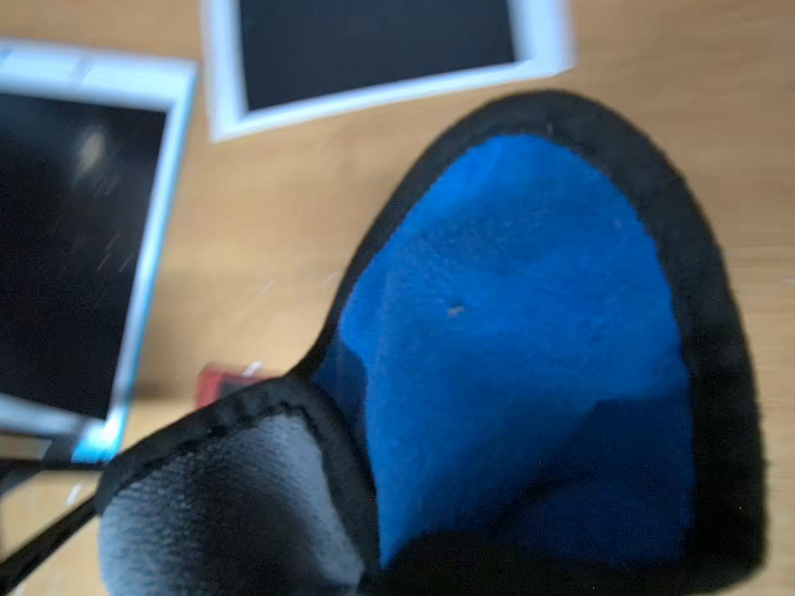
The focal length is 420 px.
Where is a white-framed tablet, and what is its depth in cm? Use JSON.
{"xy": [376, 34], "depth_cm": 30.3}
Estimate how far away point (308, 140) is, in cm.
30.5
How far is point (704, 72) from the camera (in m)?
0.275
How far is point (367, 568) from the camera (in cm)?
7.9
